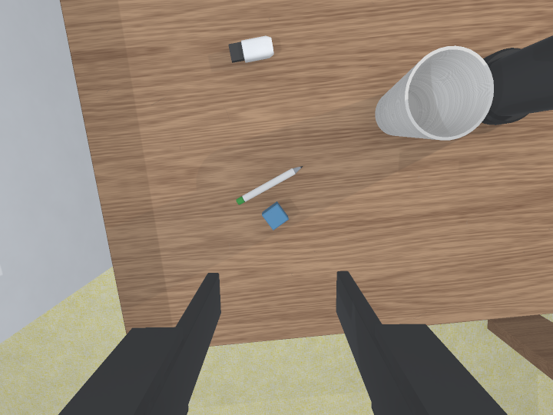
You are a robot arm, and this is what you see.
Operator: Which is at less depth: point 86,253 or the plug at 251,49?
A: the plug at 251,49 B: point 86,253
Robot: A
Operator: Checking: how far is the cube at 275,215 from my camera right now?
A: 255 mm B: 174 mm C: 119 mm D: 374 mm
Robot: D
Operator: What distance separates the pen at 267,185 from point 86,253?
A: 642 mm B: 1777 mm C: 901 mm D: 1265 mm
Robot: A
Operator: Camera distance of the pen at 267,185?
A: 741 mm B: 384 mm C: 1432 mm D: 199 mm
Robot: B
Operator: Compare the depth of point 478,71 and point 96,20. Which is farther?
A: point 478,71 B: point 96,20
Robot: B
Operator: Which one's further back, the cup at 438,97 or point 530,200?
A: point 530,200 B: the cup at 438,97
Robot: A
Operator: I wonder if point 478,356 is further away from the camera than point 428,122.
A: No B: Yes
Robot: B
